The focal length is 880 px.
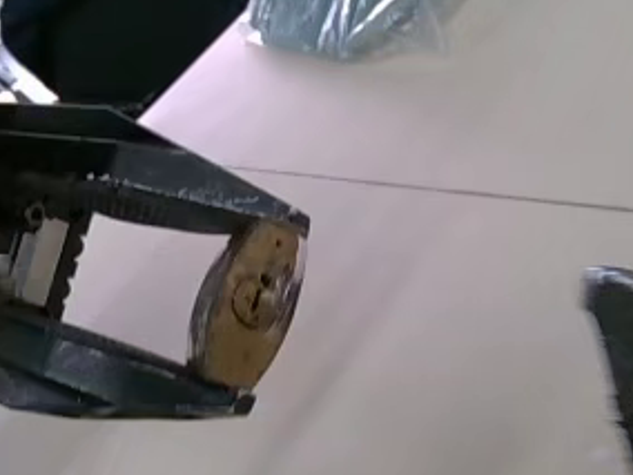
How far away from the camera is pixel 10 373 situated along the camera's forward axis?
158mm

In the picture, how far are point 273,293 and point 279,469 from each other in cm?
19.9

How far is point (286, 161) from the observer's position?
50.7 centimetres

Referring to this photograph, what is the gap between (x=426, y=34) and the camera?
49.5cm

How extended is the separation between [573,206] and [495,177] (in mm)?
46

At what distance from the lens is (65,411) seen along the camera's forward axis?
157 millimetres

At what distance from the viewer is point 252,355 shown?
14.3 centimetres

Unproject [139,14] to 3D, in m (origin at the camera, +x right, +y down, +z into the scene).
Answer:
(-0.191, -0.240, 0.937)

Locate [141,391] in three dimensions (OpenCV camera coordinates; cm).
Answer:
(-3.0, 2.6, 14.6)

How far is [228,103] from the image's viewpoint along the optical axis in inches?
23.89

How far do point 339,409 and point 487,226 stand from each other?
9.7cm

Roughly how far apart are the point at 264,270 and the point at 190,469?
0.234 m

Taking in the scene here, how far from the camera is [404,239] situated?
15.34 inches

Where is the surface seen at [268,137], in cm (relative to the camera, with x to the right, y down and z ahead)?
(-3.0, -6.1, 53.8)

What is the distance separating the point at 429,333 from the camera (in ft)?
1.105

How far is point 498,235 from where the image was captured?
0.358 metres
